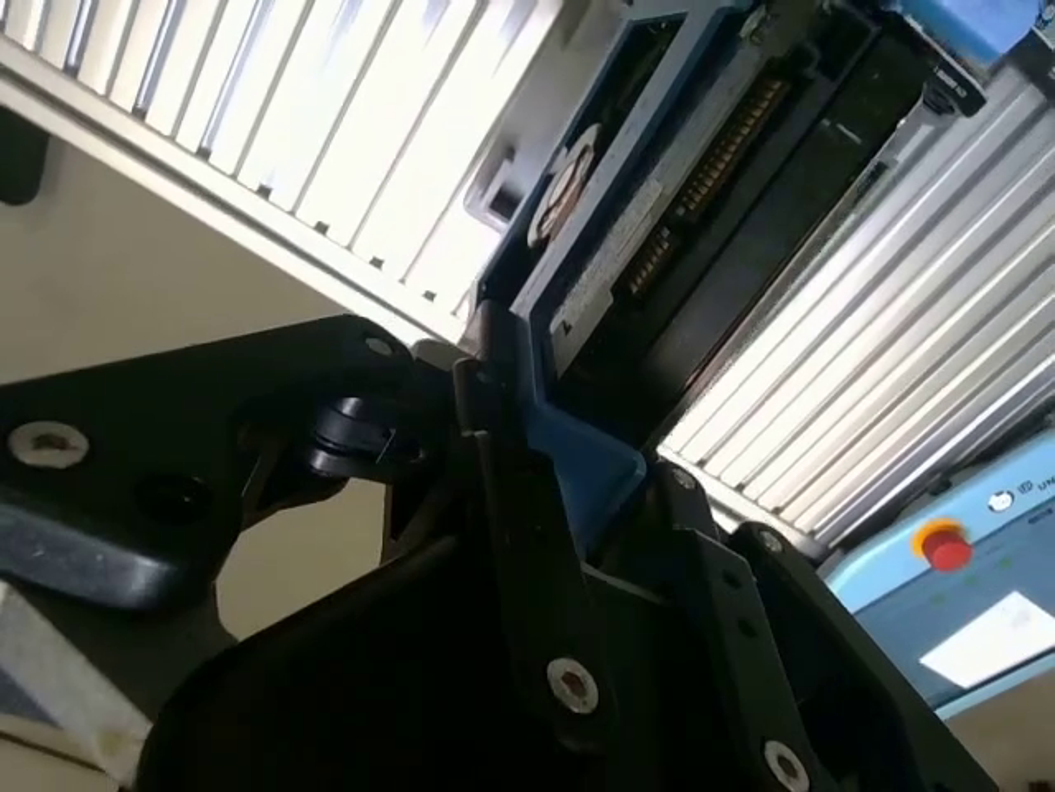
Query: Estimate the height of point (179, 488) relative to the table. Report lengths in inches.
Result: Roughly 14.1 inches
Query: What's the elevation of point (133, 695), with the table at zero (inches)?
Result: Roughly 14.9 inches
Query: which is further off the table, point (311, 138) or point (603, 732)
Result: Point (603, 732)
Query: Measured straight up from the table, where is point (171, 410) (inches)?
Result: Roughly 13.7 inches
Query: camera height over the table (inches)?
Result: Roughly 16.3 inches
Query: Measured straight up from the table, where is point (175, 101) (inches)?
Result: Roughly 0.0 inches
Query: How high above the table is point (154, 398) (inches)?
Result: Roughly 13.7 inches
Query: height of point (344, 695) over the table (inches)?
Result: Roughly 14.7 inches
